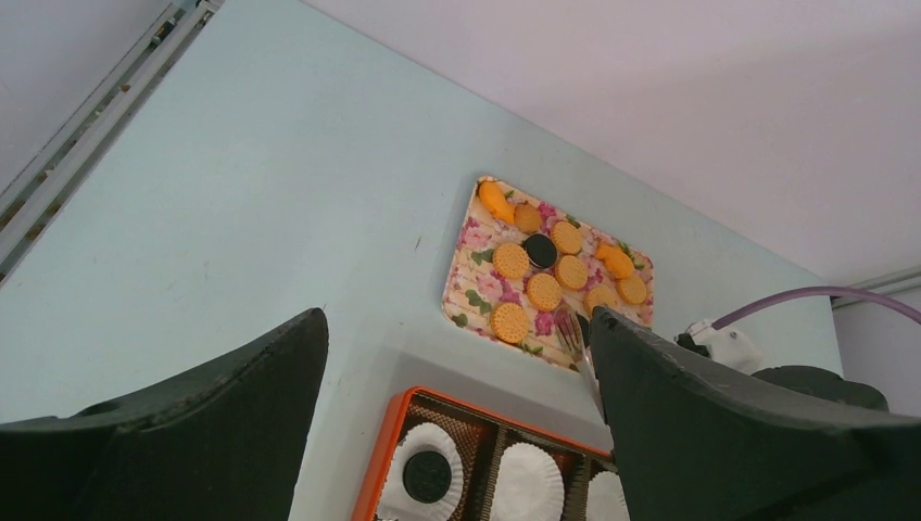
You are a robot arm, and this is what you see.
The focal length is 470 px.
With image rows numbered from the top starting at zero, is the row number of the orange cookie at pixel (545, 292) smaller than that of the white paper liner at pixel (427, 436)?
yes
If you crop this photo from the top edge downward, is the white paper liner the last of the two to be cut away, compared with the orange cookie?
yes
